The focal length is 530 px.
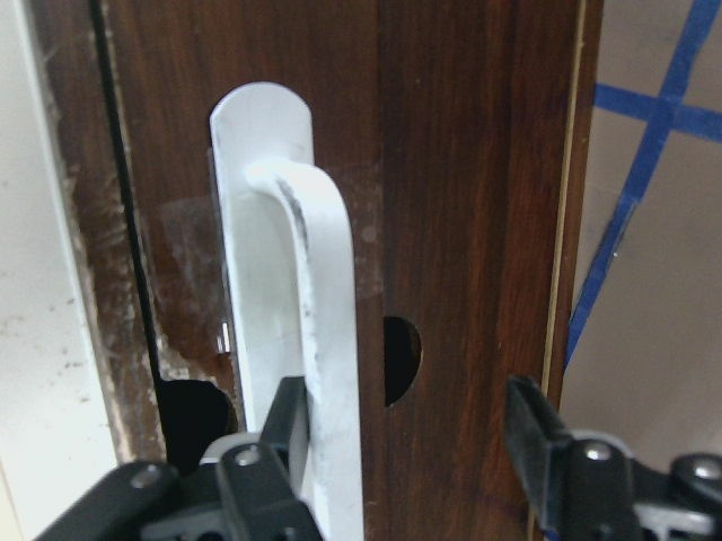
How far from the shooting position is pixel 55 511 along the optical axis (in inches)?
5.91

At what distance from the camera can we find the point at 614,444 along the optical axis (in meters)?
0.106

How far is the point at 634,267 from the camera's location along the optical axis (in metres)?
0.228

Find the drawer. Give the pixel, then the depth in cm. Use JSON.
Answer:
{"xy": [474, 203], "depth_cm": 20.5}

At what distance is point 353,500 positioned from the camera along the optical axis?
15.5 centimetres

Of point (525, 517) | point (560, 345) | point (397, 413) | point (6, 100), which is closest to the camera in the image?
point (6, 100)

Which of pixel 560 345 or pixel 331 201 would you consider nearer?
pixel 331 201

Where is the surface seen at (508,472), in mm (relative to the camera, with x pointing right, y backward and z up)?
(70, -267, -104)

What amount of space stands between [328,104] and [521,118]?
8.8 centimetres

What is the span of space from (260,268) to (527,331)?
0.143 metres

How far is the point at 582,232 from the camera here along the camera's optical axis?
0.244 m

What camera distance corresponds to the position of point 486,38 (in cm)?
18.8

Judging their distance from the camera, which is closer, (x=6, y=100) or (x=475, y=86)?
(x=6, y=100)

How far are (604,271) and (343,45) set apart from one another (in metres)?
0.157

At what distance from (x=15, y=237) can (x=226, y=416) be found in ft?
0.268

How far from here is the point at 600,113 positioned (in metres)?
0.225

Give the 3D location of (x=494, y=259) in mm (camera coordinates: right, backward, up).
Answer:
(52, -220, 4)

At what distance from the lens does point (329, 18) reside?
0.497ft
